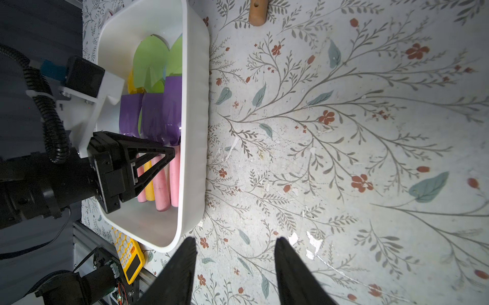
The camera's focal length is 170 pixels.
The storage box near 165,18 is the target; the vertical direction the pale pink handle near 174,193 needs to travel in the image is up.
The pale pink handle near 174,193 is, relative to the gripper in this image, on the left.
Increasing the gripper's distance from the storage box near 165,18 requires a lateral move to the right.
